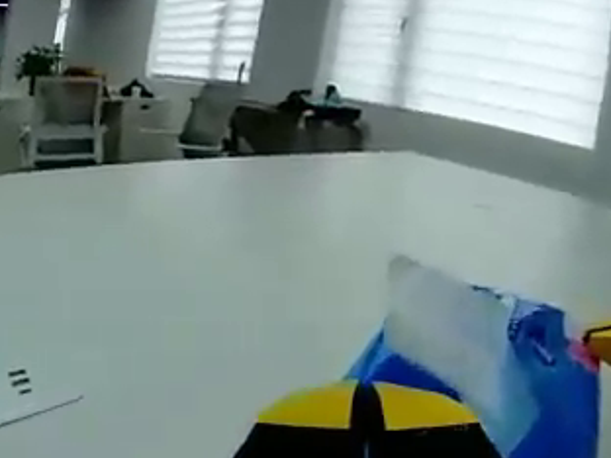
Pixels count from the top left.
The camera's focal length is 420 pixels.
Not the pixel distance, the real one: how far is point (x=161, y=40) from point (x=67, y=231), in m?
That's roughly 4.053m.
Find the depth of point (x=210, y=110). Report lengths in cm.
Its depth is about 241.4cm.
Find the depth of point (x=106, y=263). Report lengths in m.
Point (x=106, y=263) sits about 0.408m away.
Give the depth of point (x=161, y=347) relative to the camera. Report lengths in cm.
That's 29.8cm.
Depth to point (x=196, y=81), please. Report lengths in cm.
That's 343.2cm.
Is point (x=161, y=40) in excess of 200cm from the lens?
Yes.
